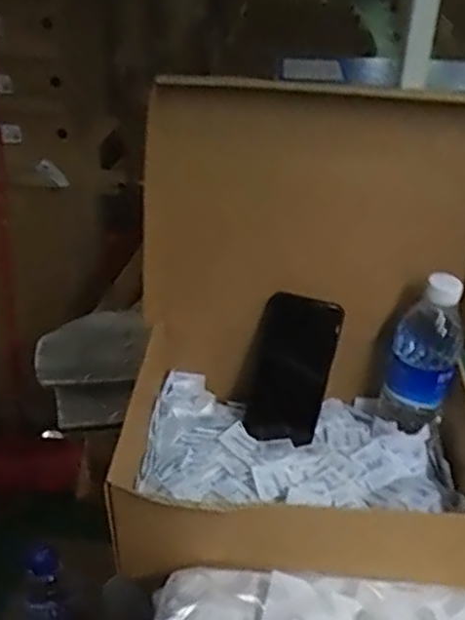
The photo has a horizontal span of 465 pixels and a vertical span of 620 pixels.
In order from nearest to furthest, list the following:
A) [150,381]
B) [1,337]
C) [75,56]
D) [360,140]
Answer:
[360,140] → [150,381] → [75,56] → [1,337]

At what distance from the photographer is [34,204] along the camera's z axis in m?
1.38

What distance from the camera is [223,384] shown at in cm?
75.6

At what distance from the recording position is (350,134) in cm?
61.0

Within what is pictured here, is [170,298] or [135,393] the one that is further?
[170,298]

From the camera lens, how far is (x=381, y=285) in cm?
69.5

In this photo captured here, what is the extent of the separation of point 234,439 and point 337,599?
20.1 centimetres

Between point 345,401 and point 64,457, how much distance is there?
3.357 ft

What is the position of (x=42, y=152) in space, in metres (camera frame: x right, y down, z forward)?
(-0.411, -0.340, 1.475)

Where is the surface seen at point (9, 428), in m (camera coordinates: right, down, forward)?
(-0.528, 0.280, 1.591)

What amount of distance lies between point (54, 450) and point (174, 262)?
1.08m

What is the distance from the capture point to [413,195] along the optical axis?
2.103ft

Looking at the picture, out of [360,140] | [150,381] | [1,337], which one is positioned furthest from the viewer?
[1,337]

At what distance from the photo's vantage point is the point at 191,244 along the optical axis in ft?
2.18

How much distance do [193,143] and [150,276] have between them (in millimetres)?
142

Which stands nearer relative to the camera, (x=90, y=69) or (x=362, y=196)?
(x=362, y=196)

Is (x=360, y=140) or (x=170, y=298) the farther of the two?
(x=170, y=298)

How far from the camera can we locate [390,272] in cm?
68.8

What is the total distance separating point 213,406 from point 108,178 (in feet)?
4.81

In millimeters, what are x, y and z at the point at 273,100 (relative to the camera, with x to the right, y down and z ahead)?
(35, -179, 588)

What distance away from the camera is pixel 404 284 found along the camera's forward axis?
0.69 metres

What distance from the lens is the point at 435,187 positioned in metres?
0.64

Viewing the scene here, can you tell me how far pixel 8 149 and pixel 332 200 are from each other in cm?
100.7
